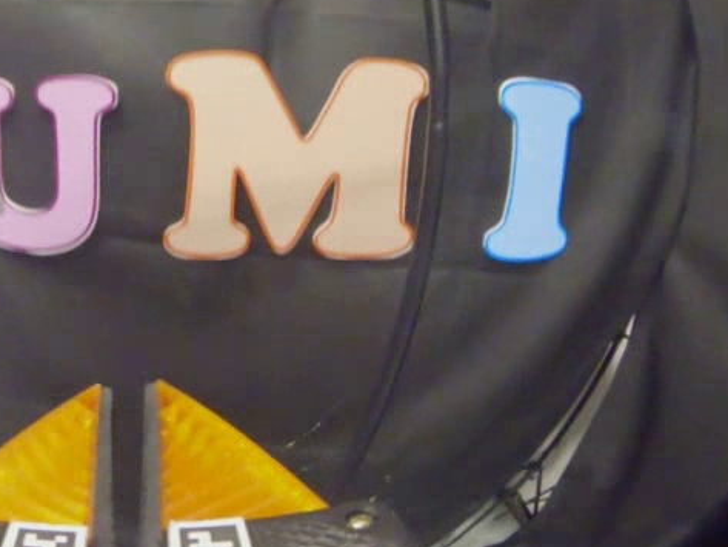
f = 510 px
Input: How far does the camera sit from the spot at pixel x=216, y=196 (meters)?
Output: 0.597 m
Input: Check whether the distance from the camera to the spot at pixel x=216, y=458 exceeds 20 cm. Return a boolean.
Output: false
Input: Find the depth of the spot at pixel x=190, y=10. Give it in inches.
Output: 20.7 in
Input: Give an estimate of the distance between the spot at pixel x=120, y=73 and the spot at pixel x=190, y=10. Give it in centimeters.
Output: 13.8 cm
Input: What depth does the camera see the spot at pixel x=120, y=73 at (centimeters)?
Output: 52.3 cm
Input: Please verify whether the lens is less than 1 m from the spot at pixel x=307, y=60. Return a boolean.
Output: true
